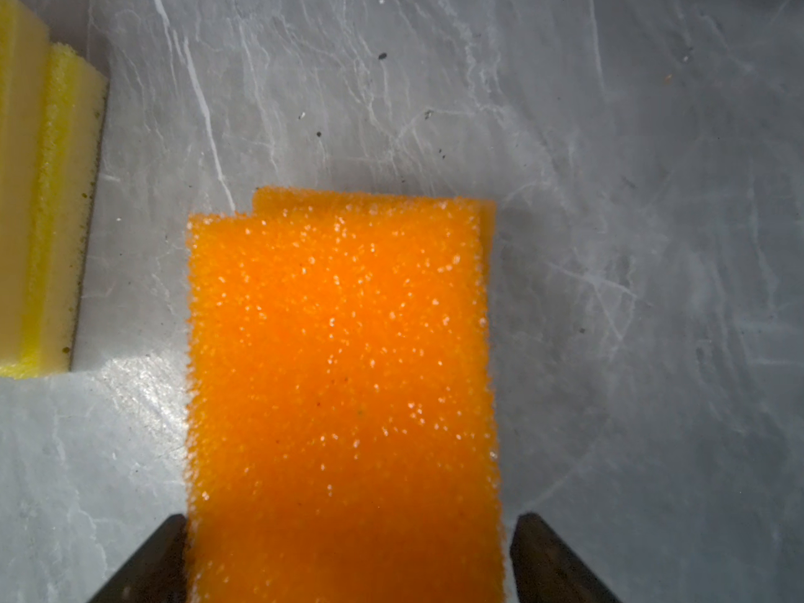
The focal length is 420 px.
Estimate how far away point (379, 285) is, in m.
0.10
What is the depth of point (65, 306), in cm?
16.3
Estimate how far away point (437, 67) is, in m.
0.16
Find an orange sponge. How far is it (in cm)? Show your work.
Pixel: (342, 440)
Opposite edges: (189, 443), (495, 439)
Size in pixels = √((495 − 189)² + (443 − 439)²) = 306 px
True size ≈ 6.7 cm
Depth = focal length × true size ÷ size in pixels = 420 × 6.7 ÷ 306 = 9.2 cm
